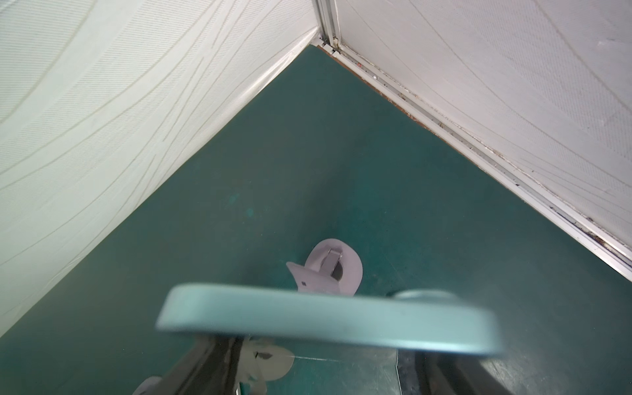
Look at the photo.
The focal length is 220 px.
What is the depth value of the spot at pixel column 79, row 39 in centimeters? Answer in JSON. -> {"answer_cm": 27.8}
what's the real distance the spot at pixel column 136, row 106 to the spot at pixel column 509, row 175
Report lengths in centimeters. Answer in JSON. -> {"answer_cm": 60.5}
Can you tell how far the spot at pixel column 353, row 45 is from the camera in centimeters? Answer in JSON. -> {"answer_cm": 47.6}
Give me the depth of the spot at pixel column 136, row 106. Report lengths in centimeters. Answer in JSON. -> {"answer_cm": 36.2}
